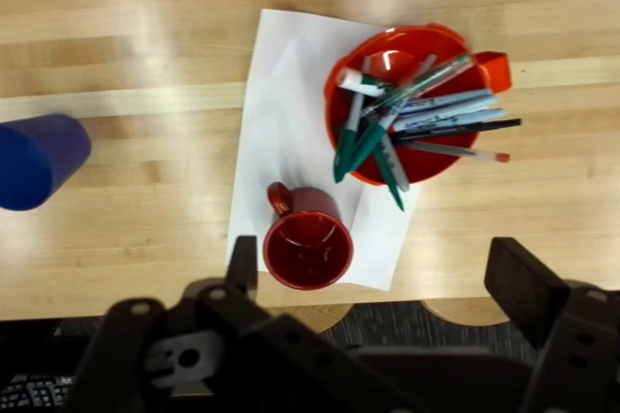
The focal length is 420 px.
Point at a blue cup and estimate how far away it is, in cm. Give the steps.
Position in the image: (23, 154)
Endpoints: (21, 120), (35, 207)
Span in pixels = √((35 − 21)² + (207 − 120)²) = 88 px
Physical span ≈ 8.1 cm
Depth = focal length × physical span ÷ span in pixels = 420 × 8.1 ÷ 88 = 38.7 cm
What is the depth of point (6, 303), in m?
0.550
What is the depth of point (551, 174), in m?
0.478
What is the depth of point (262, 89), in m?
0.438
